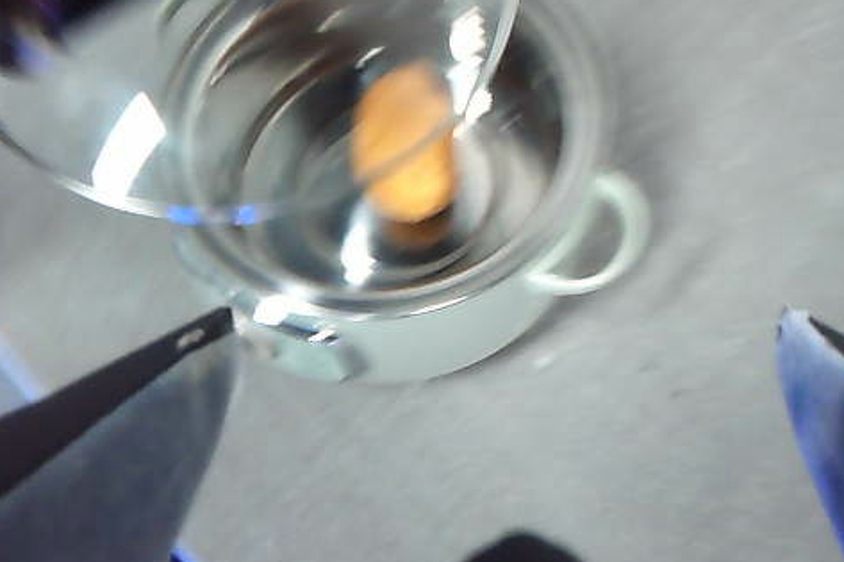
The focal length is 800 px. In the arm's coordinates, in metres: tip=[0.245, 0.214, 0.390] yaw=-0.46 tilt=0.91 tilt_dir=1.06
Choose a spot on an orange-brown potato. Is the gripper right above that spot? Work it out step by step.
Orange-brown potato: at (402, 147)
Spot straight below the gripper: (461, 557)
Error right in the picture ≈ -0.044 m
Error up in the picture ≈ 0.199 m
Picture right, in the arm's axes = (cos(yaw), sin(yaw)) = (cos(-0.46), sin(-0.46)) = (0.896, -0.444)
Picture up, in the arm's axes = (-sin(yaw), cos(yaw)) = (0.444, 0.896)
Move = error right * picture right + error up * picture up = -0.044 * (0.896, -0.444) + 0.199 * (0.444, 0.896) = (0.049, 0.198) m
Target = tip + move = (0.245, 0.214) + (0.049, 0.198) = (0.294, 0.412) m
Length of the move = sqrt(0.049^2 + 0.198^2) = 0.204 m
Lined up (within 0.02 m)? 0.204 >= 0.02, so no
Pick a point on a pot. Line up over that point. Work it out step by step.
Pot: at (461, 345)
Spot straight below the gripper: (461, 557)
Error right in the picture ≈ -0.005 m
Error up in the picture ≈ 0.097 m
Picture right, in the arm's axes = (cos(yaw), sin(yaw)) = (cos(-0.46), sin(-0.46)) = (0.896, -0.444)
Picture up, in the arm's axes = (-sin(yaw), cos(yaw)) = (0.444, 0.896)
Move = error right * picture right + error up * picture up = -0.005 * (0.896, -0.444) + 0.097 * (0.444, 0.896) = (0.039, 0.089) m
Target = tip + move = (0.245, 0.214) + (0.039, 0.089) = (0.284, 0.303) m
Length of the move = sqrt(0.039^2 + 0.089^2) = 0.097 m
Already lined up (within 0.02 m)? 0.097 >= 0.02, so no
